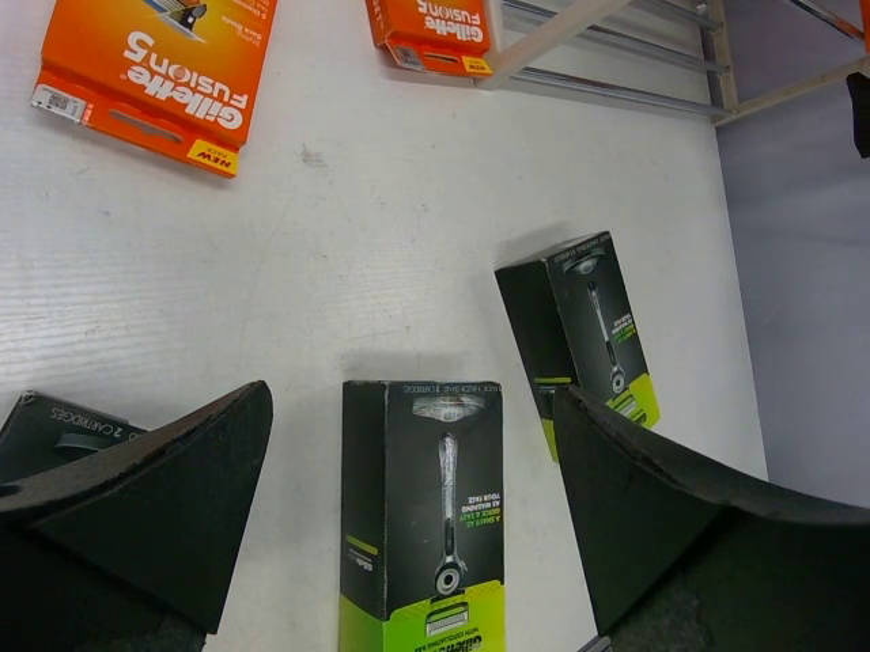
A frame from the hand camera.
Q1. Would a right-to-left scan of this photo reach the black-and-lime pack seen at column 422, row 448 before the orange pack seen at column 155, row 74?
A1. yes

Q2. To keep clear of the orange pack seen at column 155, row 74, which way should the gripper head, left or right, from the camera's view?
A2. right

